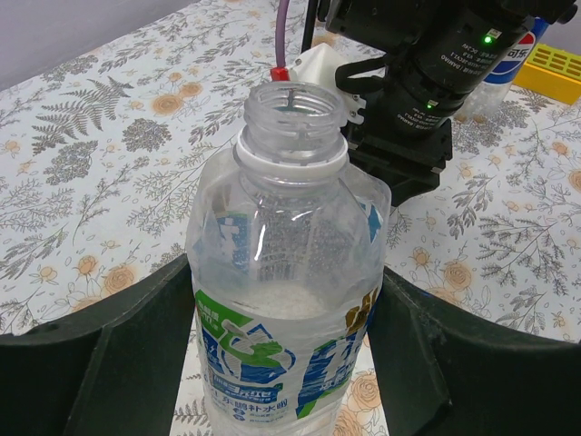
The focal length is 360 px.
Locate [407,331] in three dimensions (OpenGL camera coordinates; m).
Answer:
(0.033, -0.029, -0.094)

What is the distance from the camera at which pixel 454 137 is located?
0.454 meters

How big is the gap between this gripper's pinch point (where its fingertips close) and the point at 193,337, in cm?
20.4

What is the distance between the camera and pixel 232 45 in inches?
21.53

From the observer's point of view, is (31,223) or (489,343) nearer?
(489,343)

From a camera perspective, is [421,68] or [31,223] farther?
[31,223]

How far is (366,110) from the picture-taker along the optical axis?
0.966 ft

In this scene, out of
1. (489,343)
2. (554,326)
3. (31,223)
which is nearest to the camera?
(489,343)

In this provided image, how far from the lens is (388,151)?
0.299m

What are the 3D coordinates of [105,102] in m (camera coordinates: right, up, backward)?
(-0.239, 0.160, -0.475)

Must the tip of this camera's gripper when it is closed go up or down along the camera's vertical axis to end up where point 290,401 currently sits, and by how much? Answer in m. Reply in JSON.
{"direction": "down", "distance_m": 0.044}

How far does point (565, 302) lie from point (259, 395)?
1.181 feet

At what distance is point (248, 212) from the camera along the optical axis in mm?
99

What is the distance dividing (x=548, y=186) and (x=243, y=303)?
459mm

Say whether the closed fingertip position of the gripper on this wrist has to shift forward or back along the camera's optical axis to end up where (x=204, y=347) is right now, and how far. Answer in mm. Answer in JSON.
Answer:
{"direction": "back", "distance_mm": 32}

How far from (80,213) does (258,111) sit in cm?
36.7

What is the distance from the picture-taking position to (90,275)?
34.6 centimetres

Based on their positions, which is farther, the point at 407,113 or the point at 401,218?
the point at 401,218

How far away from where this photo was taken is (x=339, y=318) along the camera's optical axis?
10.0 cm

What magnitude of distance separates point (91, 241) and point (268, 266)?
332mm

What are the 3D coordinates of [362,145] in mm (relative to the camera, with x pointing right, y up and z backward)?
(66, 63, -298)

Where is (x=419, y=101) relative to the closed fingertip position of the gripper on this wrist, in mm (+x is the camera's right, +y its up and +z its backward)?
(102, 106, -111)

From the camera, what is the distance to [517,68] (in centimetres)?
39.8

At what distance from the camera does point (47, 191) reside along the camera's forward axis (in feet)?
1.303

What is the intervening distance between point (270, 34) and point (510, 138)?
38.4 cm

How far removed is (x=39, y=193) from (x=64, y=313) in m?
0.152

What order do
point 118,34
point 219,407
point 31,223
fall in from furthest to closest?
point 118,34, point 31,223, point 219,407
